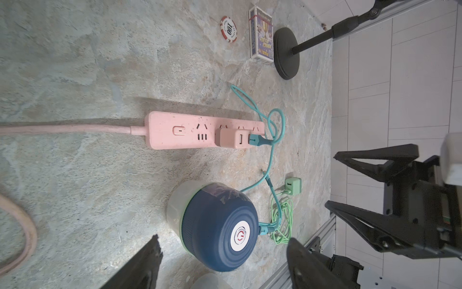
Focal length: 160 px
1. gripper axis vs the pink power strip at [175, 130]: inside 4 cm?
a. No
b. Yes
a.
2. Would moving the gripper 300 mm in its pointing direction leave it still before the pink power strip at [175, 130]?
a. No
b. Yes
a.
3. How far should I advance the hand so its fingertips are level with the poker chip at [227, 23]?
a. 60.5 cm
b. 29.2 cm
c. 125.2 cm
b.
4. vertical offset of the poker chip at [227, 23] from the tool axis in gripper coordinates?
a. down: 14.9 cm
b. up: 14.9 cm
b.
